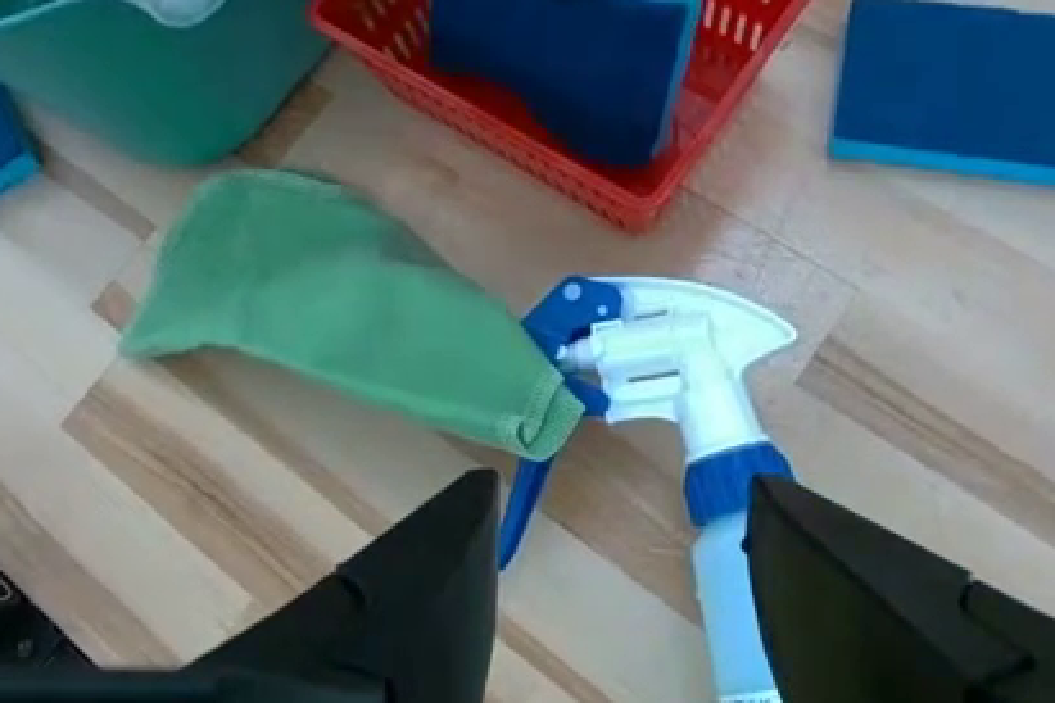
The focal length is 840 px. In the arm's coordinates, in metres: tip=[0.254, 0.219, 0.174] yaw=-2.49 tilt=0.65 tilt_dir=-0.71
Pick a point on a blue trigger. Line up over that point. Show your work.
Blue trigger: at (578, 309)
Where the gripper would land: (666, 564)
Offset right in the picture ≈ -0.024 m
Offset up in the picture ≈ 0.079 m
Picture right, in the arm's axes = (cos(yaw), sin(yaw)) = (cos(-2.49), sin(-2.49)) = (-0.795, -0.606)
Picture up, in the arm's axes = (-sin(yaw), cos(yaw)) = (0.606, -0.795)
Move = offset right × picture right + offset up × picture up = -0.024 × (-0.795, -0.606) + 0.079 × (0.606, -0.795) = (0.067, -0.048) m
Target = tip + move = (0.254, 0.219) + (0.067, -0.048) = (0.321, 0.171) m
Distance to move = √(0.067² + (-0.048)²) = 0.082 m
Lined up before moving (within 0.02 m)? 0.082 ≥ 0.02, so no
